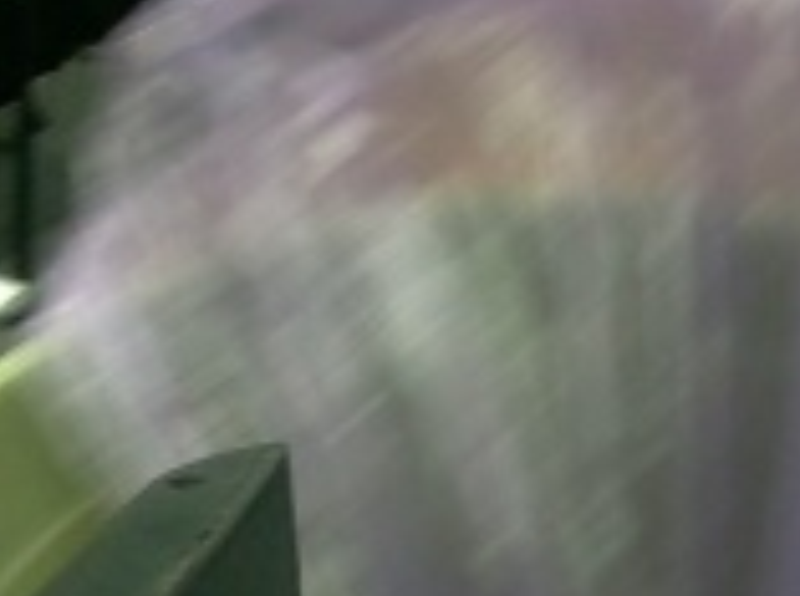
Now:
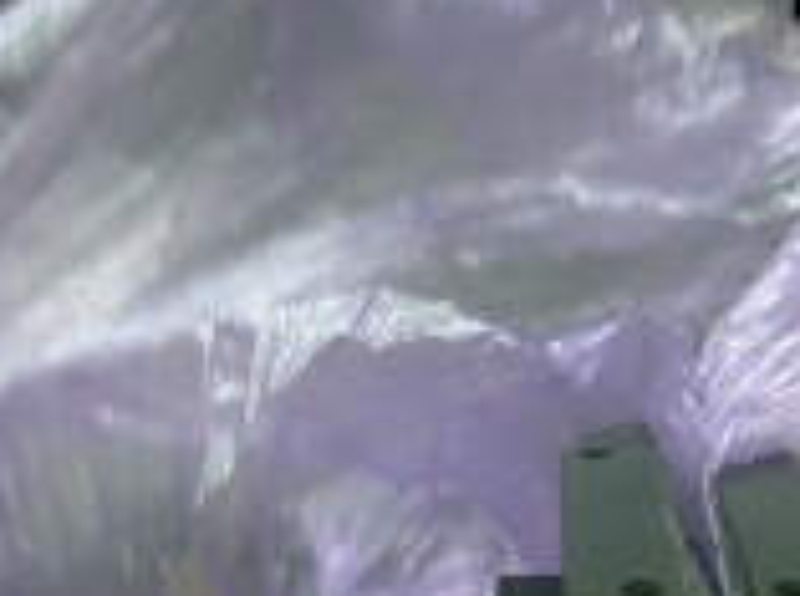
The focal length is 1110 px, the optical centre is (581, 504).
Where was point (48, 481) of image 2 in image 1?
out of view
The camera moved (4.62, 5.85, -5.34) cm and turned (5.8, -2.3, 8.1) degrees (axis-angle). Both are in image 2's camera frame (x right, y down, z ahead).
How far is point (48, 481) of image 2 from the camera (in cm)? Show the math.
In image 1: out of view, so can't triangulate
Depth by eye ≈ 15.1 cm
